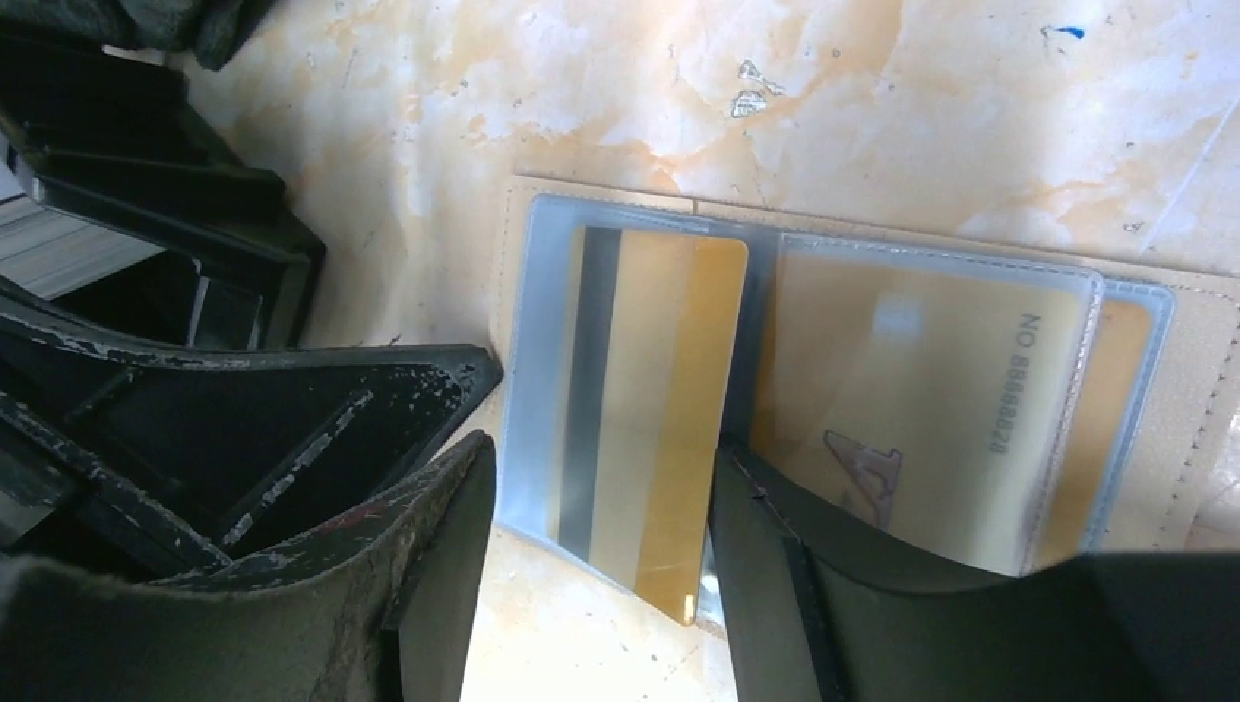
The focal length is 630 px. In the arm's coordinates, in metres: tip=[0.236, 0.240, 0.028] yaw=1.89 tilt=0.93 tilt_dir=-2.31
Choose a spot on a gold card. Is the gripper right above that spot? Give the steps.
Gold card: pixel (645, 397)
Spot straight below the gripper: (629, 433)
Offset right in the image: about 0.004 m
Offset up in the image: about 0.010 m
Image right, in the arm's axes = (cos(yaw), sin(yaw)) = (cos(1.89), sin(1.89)) = (-0.314, 0.949)
Image up, in the arm's axes = (-sin(yaw), cos(yaw)) = (-0.949, -0.314)
Move = offset right * image right + offset up * image up = 0.004 * (-0.314, 0.949) + 0.010 * (-0.949, -0.314) = (-0.011, 0.001) m
New position = tip + move = (0.236, 0.240) + (-0.011, 0.001) = (0.225, 0.241) m
Distance to move = sqrt((-0.011)^2 + 0.001^2) = 0.011 m
Lined up (within 0.02 m)? 0.011 < 0.02, so yes
